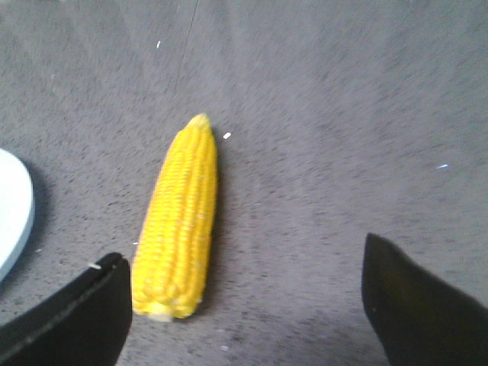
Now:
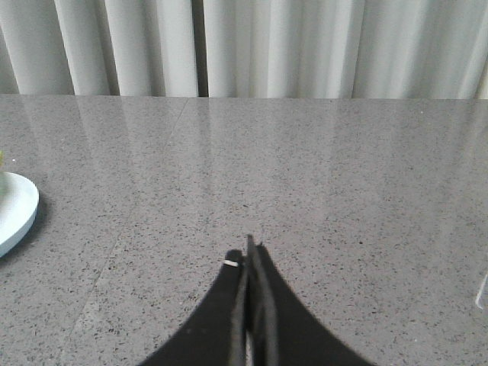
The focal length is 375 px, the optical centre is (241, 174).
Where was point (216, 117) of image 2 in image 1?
[239, 23]
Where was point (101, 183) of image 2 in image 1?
[107, 148]
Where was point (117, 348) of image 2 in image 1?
out of view
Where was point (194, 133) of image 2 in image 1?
[214, 56]
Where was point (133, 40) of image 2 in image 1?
out of view
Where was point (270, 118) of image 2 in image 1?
[310, 21]
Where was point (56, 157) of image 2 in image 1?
[48, 107]
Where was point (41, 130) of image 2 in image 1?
[25, 63]
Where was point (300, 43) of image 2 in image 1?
out of view
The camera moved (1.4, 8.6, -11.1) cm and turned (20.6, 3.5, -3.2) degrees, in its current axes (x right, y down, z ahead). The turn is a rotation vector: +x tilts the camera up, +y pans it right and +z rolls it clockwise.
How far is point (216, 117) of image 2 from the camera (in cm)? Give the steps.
Match in image 1: (239, 23)
Lens distortion: small
Corrected for the turn = (239, 23) rotated by (-20.6, -3.5, 3.2) degrees = (221, 165)
Parallax in y = 165 − 117 = 48 px
Pixels from centre = 165 − 174 = -9 px
Depth = (focal length × move down − pixels from centre × move ahead) / parallax = (375 × 8.6 − (-9) × (-11.1)) / 48 = (3225 − 99.9) / 48 = 3125.1 / 48 = 65.1 cm
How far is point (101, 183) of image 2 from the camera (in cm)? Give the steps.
Match in image 1: (107, 148)
Lens distortion: small
Corrected for the turn = (107, 148) rotated by (-20.6, -3.5, 3.2) degrees = (73, 278)
Parallax in y = 278 − 183 = 95 px
Pixels from centre = 278 − 174 = 104 px
Depth = (focal length × move down − pixels from centre × move ahead) / parallax = (375 × 8.6 − 104 × (-11.1)) / 95 = (3225 − (-1154.4)) / 95 = 4379.4 / 95 = 46.1 cm
